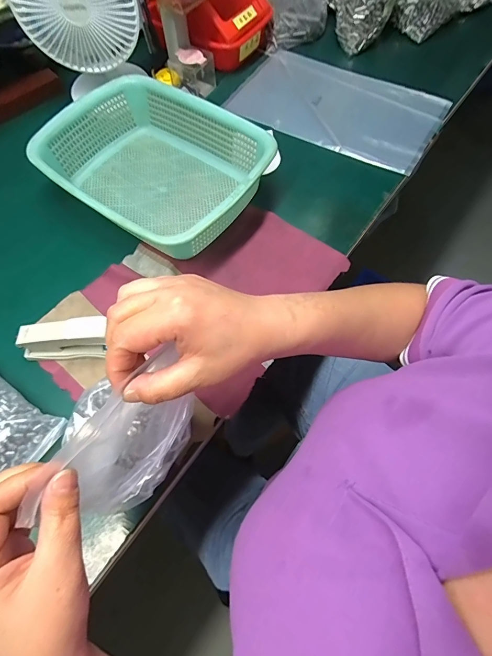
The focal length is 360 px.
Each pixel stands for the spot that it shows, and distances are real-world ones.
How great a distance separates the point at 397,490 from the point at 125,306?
0.204m

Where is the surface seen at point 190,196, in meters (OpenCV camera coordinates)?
(-0.081, -0.194, 0.524)

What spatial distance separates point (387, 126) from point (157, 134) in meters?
0.372

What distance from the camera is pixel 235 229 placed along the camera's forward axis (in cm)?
48.9

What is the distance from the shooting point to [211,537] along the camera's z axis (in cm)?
52.2

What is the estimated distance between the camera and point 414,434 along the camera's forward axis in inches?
9.39

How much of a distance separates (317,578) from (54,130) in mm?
588

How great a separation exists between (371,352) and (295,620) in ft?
0.695

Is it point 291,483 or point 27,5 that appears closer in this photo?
point 291,483

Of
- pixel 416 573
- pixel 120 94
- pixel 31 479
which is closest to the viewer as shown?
pixel 416 573

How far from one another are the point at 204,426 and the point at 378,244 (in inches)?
67.46

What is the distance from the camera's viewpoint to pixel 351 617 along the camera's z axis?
19.5 cm

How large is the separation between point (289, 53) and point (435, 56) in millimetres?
288

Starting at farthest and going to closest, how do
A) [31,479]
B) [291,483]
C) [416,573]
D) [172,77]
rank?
[172,77]
[291,483]
[31,479]
[416,573]

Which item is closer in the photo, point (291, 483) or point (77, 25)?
point (291, 483)

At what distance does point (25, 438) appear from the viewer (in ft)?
1.163

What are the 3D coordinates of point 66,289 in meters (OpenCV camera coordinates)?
(-0.236, -0.051, 0.467)

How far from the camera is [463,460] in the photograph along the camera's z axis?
0.685ft

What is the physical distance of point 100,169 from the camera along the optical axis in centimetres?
54.3

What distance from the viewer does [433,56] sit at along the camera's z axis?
0.688 meters

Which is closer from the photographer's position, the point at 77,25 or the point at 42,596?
the point at 42,596

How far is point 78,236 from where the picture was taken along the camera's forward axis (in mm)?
506

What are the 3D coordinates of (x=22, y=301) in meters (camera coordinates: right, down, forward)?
(-0.289, -0.035, 0.461)
